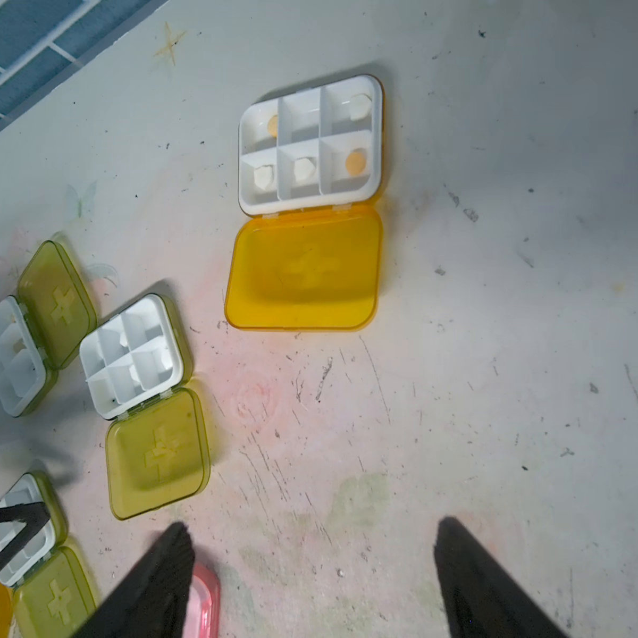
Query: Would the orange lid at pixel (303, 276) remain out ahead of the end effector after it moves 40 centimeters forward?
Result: no
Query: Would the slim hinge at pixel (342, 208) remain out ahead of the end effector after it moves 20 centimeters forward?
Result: no
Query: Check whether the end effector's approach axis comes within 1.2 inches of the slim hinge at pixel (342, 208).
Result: no
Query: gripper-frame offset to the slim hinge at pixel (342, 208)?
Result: right by 2.2 centimeters; up by 5.2 centimeters; forward by 16.2 centimeters
